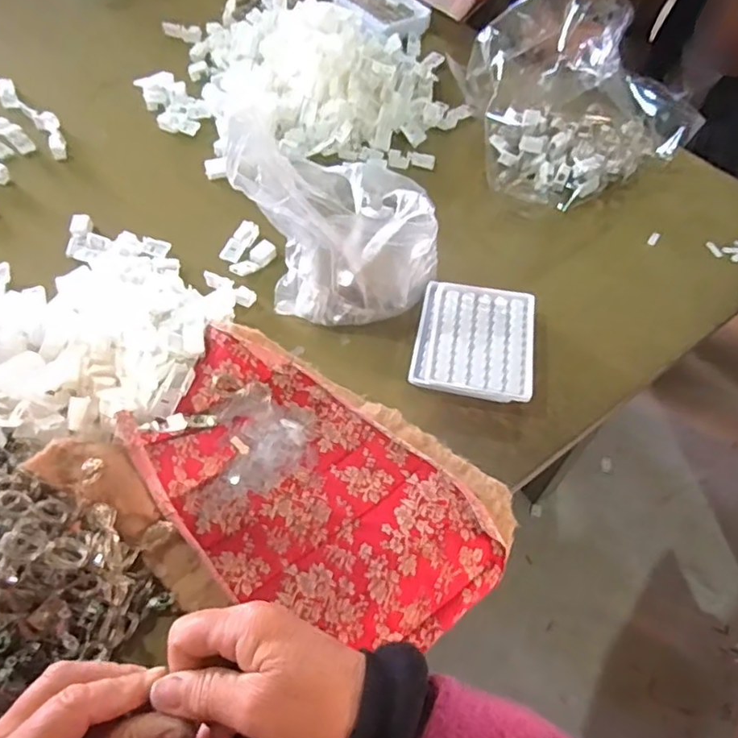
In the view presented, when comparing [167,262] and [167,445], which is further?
[167,262]

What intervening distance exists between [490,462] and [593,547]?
868 millimetres

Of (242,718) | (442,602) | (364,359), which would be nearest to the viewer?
(242,718)

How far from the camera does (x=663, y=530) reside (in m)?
1.24

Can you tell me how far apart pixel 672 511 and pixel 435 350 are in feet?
3.23

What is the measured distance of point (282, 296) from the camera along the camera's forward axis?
1.904 feet

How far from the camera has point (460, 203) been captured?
707 mm

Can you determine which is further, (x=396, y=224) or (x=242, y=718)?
(x=396, y=224)

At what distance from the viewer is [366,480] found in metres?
0.47

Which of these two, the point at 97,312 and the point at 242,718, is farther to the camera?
the point at 97,312

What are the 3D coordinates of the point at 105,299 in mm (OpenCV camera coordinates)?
(-246, -62, 550)

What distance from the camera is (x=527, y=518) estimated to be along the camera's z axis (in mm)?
1231

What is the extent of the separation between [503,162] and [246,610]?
2.076 feet

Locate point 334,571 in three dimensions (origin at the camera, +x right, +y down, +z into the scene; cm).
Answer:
(-2.6, 15.3, 42.4)

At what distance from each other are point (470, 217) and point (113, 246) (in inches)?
15.22

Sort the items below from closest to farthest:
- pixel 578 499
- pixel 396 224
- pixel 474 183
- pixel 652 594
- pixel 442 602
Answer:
pixel 442 602 → pixel 396 224 → pixel 474 183 → pixel 652 594 → pixel 578 499

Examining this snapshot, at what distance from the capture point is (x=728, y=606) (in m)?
1.15

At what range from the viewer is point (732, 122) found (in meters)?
0.98

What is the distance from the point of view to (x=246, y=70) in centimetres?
82.6

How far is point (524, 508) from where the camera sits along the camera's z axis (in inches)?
48.28

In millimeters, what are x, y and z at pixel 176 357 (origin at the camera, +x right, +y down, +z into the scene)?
(-170, -8, 517)

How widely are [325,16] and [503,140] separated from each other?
0.29 metres

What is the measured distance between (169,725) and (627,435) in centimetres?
126.2
